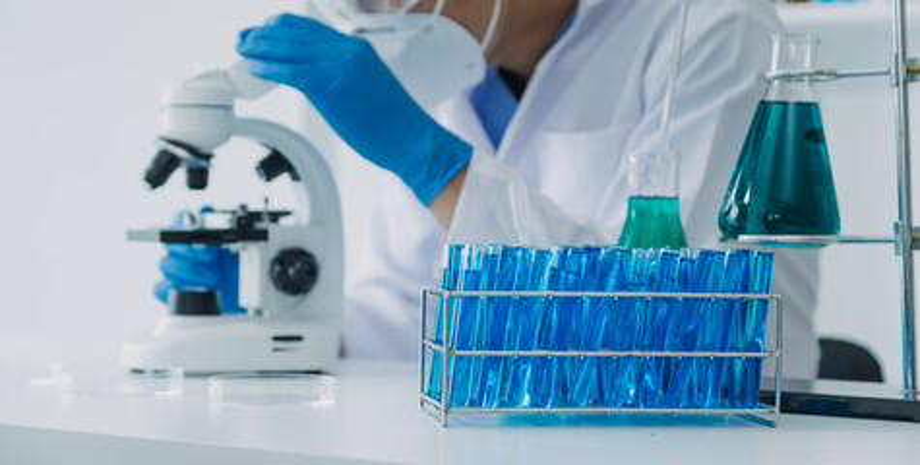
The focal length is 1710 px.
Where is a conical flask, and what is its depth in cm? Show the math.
Location: (783, 157)
Endpoints: (775, 233), (798, 35)
Span in the image = √((798 − 775)² + (233 − 35)²) = 199 px
Physical span ≈ 17.0 cm
Distance from the camera = focal length × physical span / span in the image = 1710 × 17.0 / 199 = 146.1 cm
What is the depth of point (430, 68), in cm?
201.8
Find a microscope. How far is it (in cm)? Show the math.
Location: (258, 243)
Endpoints: (227, 68), (262, 371)
Span in the image = √((262 − 227)² + (371 − 68)²) = 305 px
Physical span ≈ 32.4 cm
Distance from the camera = focal length × physical span / span in the image = 1710 × 32.4 / 305 = 181.7 cm
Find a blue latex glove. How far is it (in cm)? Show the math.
Location: (357, 99)
Endpoints: (262, 26), (454, 175)
Span in the image = √((454 − 262)² + (175 − 26)²) = 243 px
Physical span ≈ 25.9 cm
Distance from the camera = focal length × physical span / span in the image = 1710 × 25.9 / 243 = 182.3 cm
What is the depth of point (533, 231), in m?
1.709
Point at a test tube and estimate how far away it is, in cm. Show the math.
Location: (504, 326)
Endpoints: (490, 407), (516, 247)
Span in the image = √((516 − 490)² + (407 − 247)²) = 162 px
Physical span ≈ 13.1 cm
Distance from the camera = focal length × physical span / span in the image = 1710 × 13.1 / 162 = 138.3 cm
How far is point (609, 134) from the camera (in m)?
2.095
